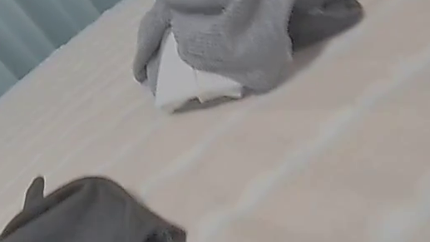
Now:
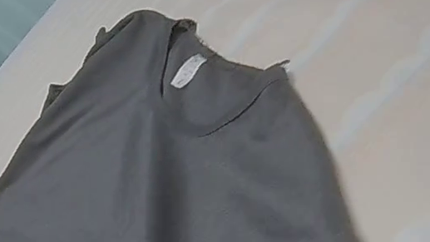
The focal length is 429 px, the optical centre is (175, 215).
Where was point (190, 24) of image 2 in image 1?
[176, 236]
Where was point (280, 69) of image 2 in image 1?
out of view
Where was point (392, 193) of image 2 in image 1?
out of view
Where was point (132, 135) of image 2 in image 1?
out of view
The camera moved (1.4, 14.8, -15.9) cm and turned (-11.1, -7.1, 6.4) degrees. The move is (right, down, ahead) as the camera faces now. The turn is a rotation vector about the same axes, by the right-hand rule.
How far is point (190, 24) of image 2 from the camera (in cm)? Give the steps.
Match in image 1: (176, 236)
Lens distortion: too large to triangulate
Estimated depth ~ 39.2 cm
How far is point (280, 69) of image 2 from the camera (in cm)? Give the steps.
Match in image 1: out of view, so can't triangulate
Estimated depth ~ 26.3 cm
